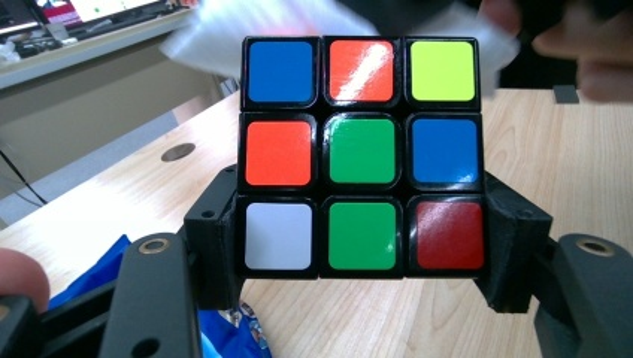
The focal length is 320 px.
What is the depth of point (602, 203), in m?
0.23
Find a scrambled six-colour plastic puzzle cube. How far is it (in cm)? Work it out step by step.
Location: (359, 208)
Edges: (239, 157), (482, 157)
Apparent size = 482 - 239 = 243 px
Physical size ≈ 6.2 cm
Depth = focal length * physical size / apparent size = 320 * 6.2 / 243 = 8.2 cm
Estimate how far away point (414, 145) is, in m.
0.08
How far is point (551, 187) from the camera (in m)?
0.26
